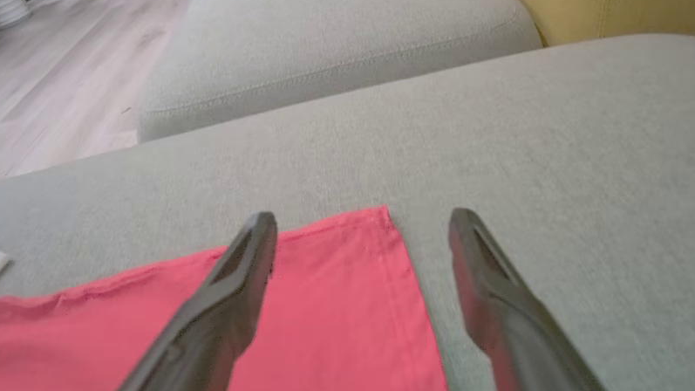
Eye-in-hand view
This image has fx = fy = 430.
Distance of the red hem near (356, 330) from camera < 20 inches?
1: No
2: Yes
2
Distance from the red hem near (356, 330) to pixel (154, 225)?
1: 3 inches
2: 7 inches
2
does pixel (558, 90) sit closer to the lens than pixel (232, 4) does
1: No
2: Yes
2
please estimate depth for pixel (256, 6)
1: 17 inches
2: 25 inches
2
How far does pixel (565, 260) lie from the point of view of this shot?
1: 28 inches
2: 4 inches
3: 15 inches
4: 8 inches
4
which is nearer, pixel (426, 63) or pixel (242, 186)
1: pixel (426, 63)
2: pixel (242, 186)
2
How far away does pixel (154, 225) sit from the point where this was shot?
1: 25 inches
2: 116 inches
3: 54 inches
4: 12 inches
4
